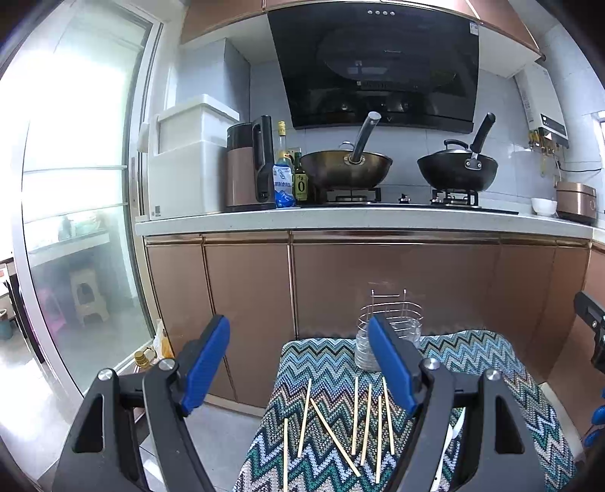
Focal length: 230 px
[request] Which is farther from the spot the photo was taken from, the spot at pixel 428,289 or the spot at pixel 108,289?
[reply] The spot at pixel 108,289.
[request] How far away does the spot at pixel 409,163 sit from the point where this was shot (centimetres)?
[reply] Approximately 94.7 cm.
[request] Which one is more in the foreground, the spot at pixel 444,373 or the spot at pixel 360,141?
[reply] The spot at pixel 444,373.
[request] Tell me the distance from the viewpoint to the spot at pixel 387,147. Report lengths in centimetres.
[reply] Approximately 94.9 cm.
